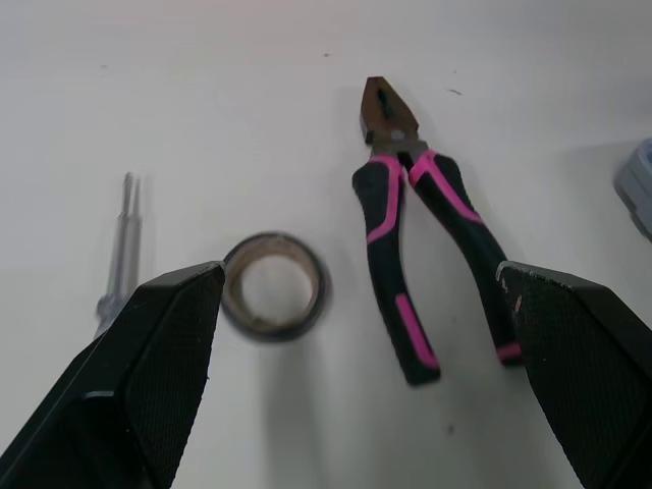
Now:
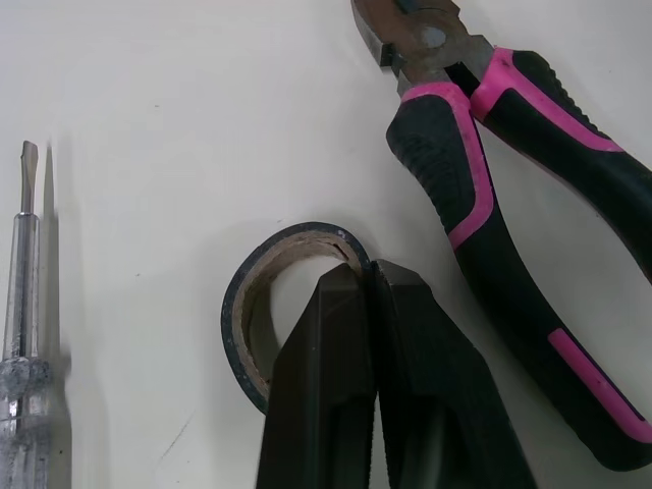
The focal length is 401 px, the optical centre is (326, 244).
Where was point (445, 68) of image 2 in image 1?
[397, 152]
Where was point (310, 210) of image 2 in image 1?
[310, 227]
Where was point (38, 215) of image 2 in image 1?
[129, 216]
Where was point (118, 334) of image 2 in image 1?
hidden
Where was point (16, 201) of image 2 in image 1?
[114, 207]
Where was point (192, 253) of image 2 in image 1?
[231, 247]
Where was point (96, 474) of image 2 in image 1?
hidden
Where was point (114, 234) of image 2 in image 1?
[179, 233]
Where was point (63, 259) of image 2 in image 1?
[143, 245]
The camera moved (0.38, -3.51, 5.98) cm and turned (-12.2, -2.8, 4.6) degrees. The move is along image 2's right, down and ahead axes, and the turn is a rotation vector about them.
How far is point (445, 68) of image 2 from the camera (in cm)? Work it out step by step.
Same point in image 1: (397, 152)
Lens distortion: small
Corrected for the turn = (397, 152) rotated by (12.2, 2.8, -4.6) degrees = (412, 48)
Parallax in x = 412 - 445 = -33 px
Pixels from centre = 412 - 326 = 86 px
Depth = (focal length · move right - pixels from centre · move ahead) / parallax = (401 · 0.38 - 86 · 5.98) / (-33) = (152.38 - 514.28) / (-33) = -361.9 / (-33) = 11.0 cm
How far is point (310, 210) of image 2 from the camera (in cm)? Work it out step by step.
Same point in image 1: (310, 227)
Lens distortion: small
Corrected for the turn = (310, 227) rotated by (12.2, 2.8, -4.6) degrees = (325, 140)
Parallax in y = 140 - 210 = -70 px
Pixels from centre = 140 - 244 = -104 px
Depth = (focal length · move down - pixels from centre · move ahead) / parallax = (401 · (-3.51) - (-104) · 5.98) / (-70) = (-1407.51 - (-621.92)) / (-70) = -785.59 / (-70) = 11.2 cm
